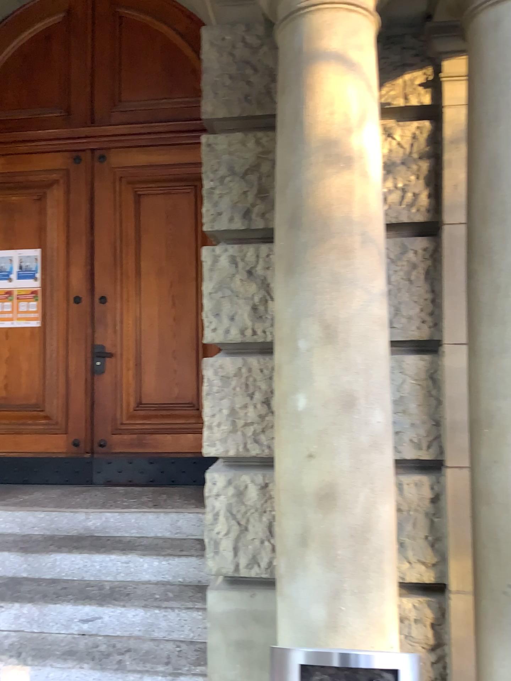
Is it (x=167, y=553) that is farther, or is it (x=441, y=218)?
(x=167, y=553)

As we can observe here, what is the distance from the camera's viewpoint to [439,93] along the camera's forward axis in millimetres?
2420

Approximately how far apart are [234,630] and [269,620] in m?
0.16

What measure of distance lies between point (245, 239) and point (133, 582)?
1993mm

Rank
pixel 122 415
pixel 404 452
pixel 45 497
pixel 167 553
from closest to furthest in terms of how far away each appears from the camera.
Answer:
pixel 404 452 < pixel 167 553 < pixel 45 497 < pixel 122 415

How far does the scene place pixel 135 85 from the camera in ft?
14.4

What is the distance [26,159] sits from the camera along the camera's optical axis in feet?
14.7

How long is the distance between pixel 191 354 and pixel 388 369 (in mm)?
2078

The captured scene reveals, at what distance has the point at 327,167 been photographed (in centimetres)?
187

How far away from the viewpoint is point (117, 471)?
13.8 ft

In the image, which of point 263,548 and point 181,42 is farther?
point 181,42

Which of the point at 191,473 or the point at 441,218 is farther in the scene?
the point at 191,473

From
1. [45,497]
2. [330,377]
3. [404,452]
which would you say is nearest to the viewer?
[330,377]

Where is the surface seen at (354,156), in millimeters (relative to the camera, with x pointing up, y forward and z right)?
(591, 1894, 334)

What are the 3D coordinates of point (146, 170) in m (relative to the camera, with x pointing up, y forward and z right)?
(1.26, 4.36, -0.83)

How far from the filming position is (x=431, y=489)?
2.38 meters

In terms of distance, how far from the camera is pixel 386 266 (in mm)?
2457

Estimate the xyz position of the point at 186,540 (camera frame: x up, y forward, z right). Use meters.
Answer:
(-1.24, 3.37, -0.41)

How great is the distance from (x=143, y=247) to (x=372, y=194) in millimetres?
2725

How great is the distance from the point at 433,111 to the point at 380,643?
2.08 meters

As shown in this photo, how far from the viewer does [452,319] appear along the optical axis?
2.37m

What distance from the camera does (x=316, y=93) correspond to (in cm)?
188

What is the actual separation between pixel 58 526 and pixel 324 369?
250 centimetres
